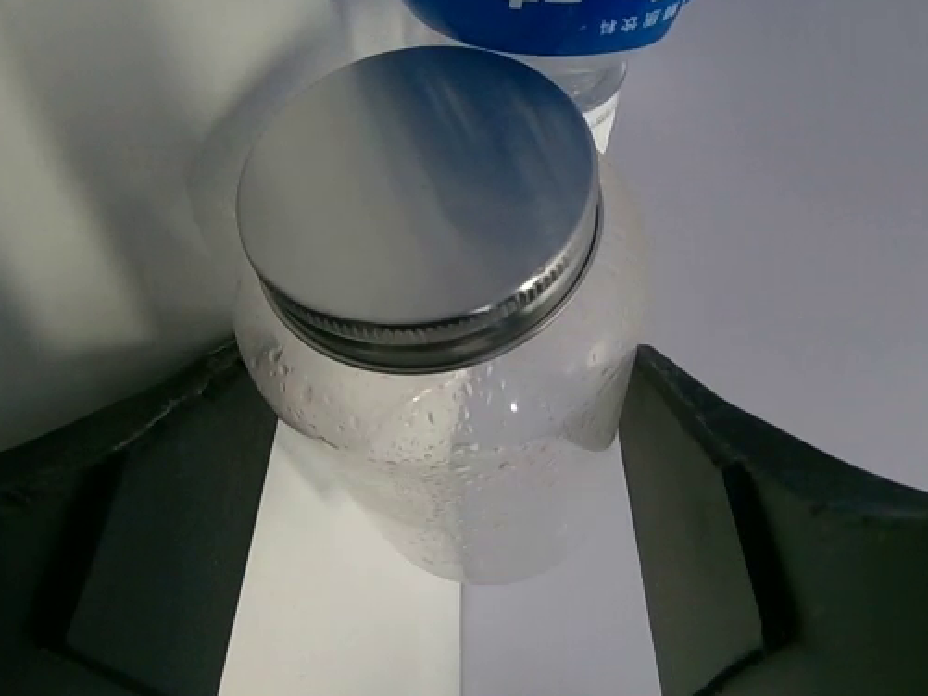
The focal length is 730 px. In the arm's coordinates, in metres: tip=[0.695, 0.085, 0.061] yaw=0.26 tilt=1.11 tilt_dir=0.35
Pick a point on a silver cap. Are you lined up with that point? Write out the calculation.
Silver cap: at (423, 191)
Going straight down, the gripper lands at: (313, 297)
Offset right in the image ≈ -0.013 m (as if seen from straight overhead; perspective puts the point's pixel right of the landing spot)
Offset up in the image ≈ 0.054 m
Image right, in the arm's axes = (cos(yaw), sin(yaw)) = (cos(0.26), sin(0.26)) = (0.966, 0.257)
Image up, in the arm's axes = (-sin(yaw), cos(yaw)) = (-0.257, 0.966)
Move = offset right * image right + offset up * image up = -0.013 * (0.966, 0.257) + 0.054 * (-0.257, 0.966) = (-0.026, 0.049) m
New position = tip + move = (0.695, 0.085) + (-0.026, 0.049) = (0.669, 0.134) m
Length of the move = sqrt((-0.026)^2 + 0.049^2) = 0.055 m
Lined up (within 0.02 m)? 0.055 >= 0.02, so no
